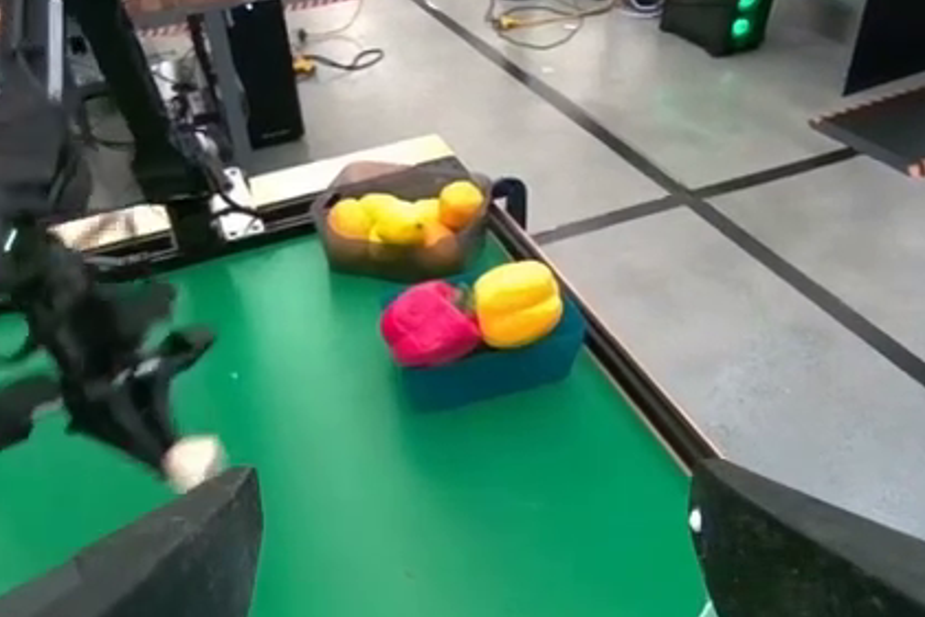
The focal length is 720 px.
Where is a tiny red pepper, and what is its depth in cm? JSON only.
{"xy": [429, 332], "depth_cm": 64.1}
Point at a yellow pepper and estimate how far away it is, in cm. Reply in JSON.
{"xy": [517, 290], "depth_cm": 64.7}
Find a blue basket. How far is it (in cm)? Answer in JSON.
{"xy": [497, 372], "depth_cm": 69.2}
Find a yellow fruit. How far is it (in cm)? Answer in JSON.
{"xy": [464, 200], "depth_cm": 80.4}
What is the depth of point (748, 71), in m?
3.03
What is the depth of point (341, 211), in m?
0.86
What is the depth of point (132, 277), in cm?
92.8
